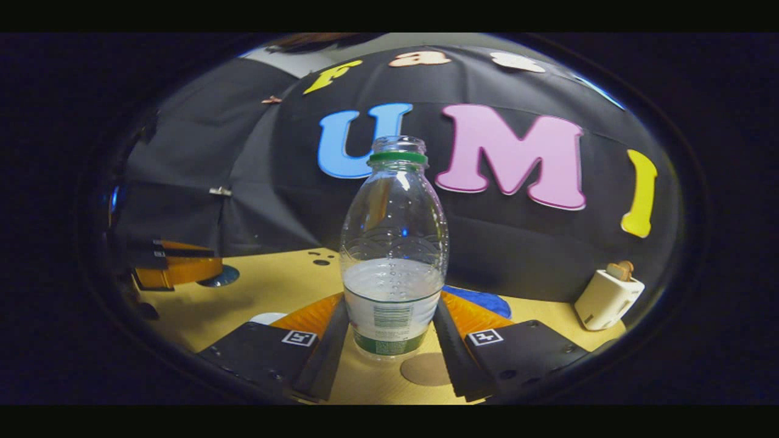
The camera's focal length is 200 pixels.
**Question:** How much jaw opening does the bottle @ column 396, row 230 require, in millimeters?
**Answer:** 59 mm

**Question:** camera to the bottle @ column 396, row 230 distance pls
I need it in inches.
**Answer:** 3.8 in

